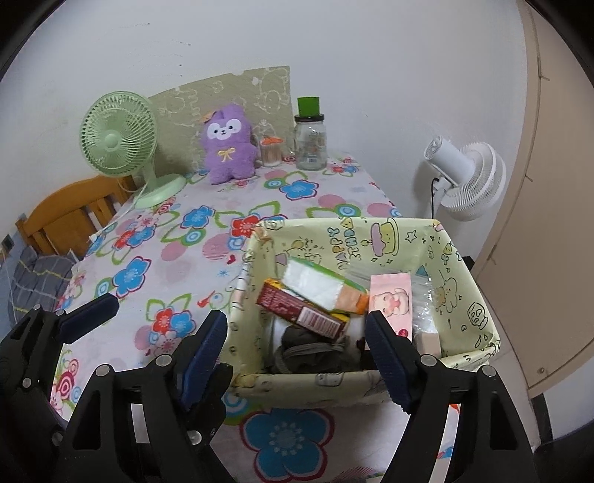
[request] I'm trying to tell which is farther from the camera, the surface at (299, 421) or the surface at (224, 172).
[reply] surface at (224, 172)
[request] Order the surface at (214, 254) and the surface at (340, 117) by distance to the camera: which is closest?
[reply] surface at (214, 254)
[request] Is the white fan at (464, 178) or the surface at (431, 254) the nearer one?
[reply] surface at (431, 254)
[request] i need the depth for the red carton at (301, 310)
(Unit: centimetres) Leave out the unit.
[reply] 16.8
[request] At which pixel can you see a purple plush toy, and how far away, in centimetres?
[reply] (229, 144), 49.5 cm
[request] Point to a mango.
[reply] Mango not found
